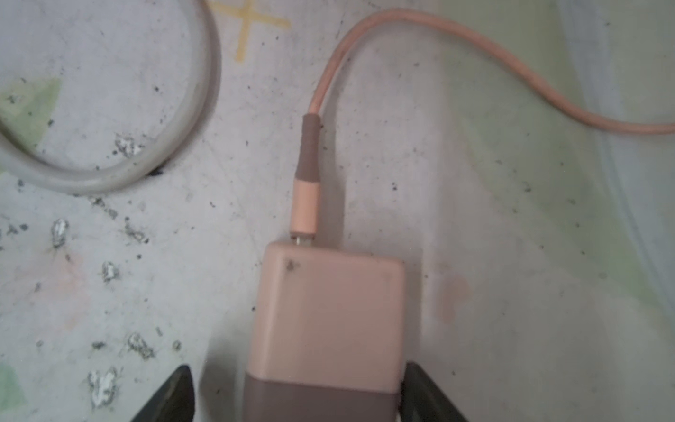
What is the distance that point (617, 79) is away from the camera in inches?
5.56

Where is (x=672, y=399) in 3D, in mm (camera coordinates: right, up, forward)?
(122, -64, 137)

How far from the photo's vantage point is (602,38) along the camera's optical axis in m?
0.141

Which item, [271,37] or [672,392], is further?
[672,392]

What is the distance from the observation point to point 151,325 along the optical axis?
97 millimetres

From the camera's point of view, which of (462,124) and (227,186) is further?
(462,124)

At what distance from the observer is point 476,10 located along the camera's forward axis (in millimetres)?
129

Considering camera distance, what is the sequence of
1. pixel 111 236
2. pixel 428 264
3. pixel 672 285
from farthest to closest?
1. pixel 672 285
2. pixel 428 264
3. pixel 111 236

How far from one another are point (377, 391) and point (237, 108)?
0.300ft

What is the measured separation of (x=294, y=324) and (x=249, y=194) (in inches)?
1.75

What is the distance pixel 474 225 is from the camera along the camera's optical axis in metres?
0.124

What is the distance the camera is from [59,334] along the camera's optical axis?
0.090 m

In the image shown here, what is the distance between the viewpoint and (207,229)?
10.2 centimetres

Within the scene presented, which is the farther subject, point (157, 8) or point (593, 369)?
point (593, 369)

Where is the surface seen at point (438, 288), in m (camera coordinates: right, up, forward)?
(0.034, -0.025, 0.119)

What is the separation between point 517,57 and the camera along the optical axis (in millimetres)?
132

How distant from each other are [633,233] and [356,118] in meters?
0.115

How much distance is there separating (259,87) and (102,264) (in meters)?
0.076

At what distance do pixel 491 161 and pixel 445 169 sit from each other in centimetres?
1.9

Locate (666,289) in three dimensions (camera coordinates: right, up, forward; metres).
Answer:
(0.124, -0.027, 0.140)

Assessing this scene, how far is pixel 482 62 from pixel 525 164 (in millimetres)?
40

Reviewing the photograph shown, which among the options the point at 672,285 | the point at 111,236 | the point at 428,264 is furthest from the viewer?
the point at 672,285

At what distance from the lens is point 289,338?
0.082 metres
